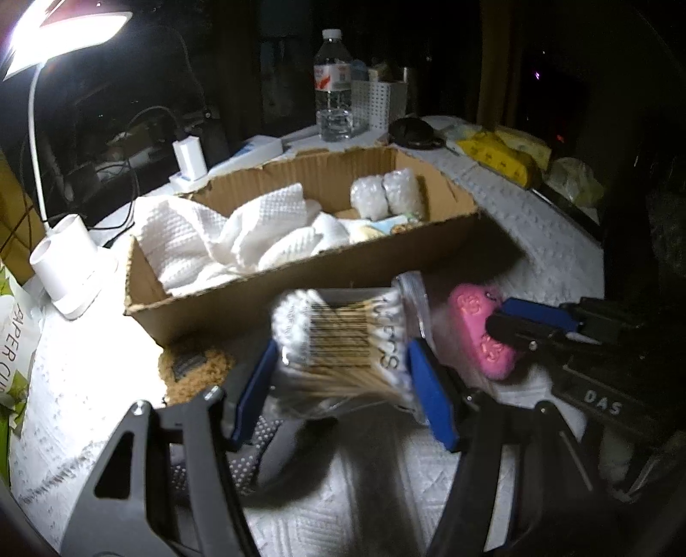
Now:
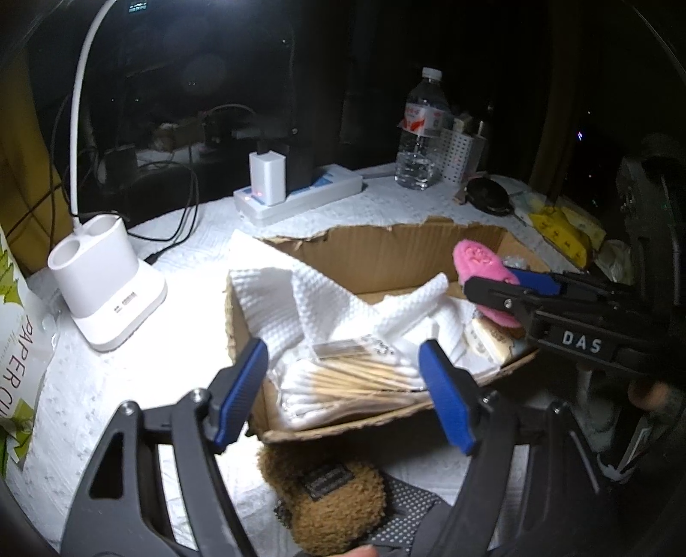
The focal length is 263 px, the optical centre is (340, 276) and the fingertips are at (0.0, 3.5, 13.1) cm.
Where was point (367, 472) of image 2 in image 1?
[220, 359]
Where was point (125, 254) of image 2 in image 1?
[86, 243]
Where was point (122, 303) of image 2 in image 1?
[86, 280]
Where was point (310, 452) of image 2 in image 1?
[183, 345]
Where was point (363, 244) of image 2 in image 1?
[242, 185]
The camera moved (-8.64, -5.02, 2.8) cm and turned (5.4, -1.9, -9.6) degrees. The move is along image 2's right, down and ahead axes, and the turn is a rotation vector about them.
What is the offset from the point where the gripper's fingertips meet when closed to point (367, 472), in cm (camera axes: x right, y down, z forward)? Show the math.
Match in image 1: (220, 359)
Lens distortion: too large to triangulate
Estimated depth ≈ 10.4 cm
Right of the camera ≈ 1.4 cm
Down from the camera ≈ 9.9 cm
Offset = (right, down, depth) − fingertips = (1.4, 9.9, 10.4) − (0.0, 3.5, 13.1) = (1.4, 6.4, -2.7) cm
Between the fingers? no
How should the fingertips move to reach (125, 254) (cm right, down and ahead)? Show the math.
Match in image 1: (86, 243)
Lens distortion: too large to triangulate
Estimated depth ≈ 18.8 cm
Right of the camera ≈ -20.6 cm
Down from the camera ≈ -2.1 cm
Offset = (right, down, depth) − fingertips = (-20.6, -2.1, 18.8) − (0.0, 3.5, 13.1) = (-20.6, -5.6, 5.7) cm
Between the fingers? no
